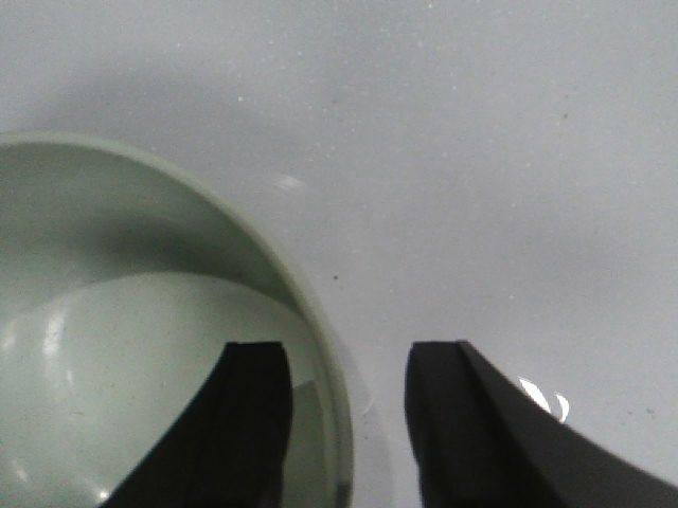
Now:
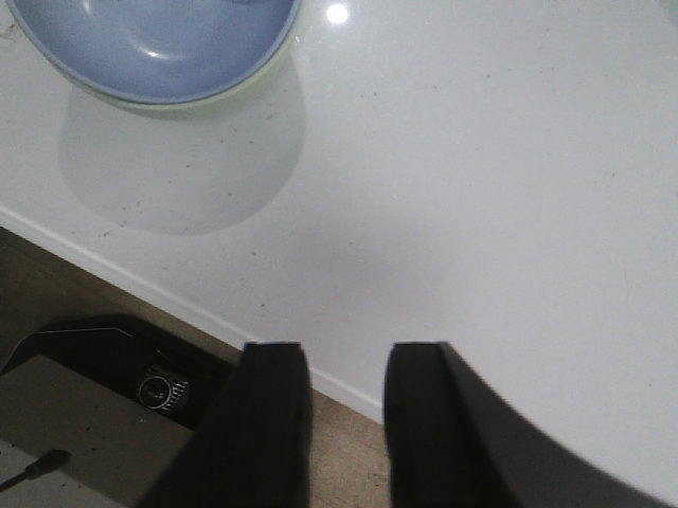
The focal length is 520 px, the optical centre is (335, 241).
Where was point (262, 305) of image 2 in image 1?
out of view
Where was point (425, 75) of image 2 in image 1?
[624, 374]
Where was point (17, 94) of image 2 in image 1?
out of view
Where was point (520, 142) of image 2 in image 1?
out of view
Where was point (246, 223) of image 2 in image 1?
out of view
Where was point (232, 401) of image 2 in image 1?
on the gripper
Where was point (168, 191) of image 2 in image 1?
out of view
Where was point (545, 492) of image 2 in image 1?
on the gripper
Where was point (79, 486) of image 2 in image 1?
out of view
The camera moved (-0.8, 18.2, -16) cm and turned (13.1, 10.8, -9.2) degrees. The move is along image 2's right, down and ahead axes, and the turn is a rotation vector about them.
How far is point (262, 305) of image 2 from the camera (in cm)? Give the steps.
Same point in image 1: out of view, so can't triangulate
Depth ≈ 28.5 cm
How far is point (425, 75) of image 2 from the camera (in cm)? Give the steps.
Same point in image 1: (624, 374)
Lens distortion: small
Without the rotation = (624, 374) rotated by (-13.1, -10.8, 9.2) degrees = (493, 533)
Parallax in y = 533 - 75 = 458 px
Pixels from centre = 533 - 241 = 292 px
Depth = (focal length * move down - pixels from centre * move ahead) / parallax = (520 * 18.2 - 292 * (-16)) / 458 = (9464 - (-4672)) / 458 = 14136 / 458 = 30.9 cm
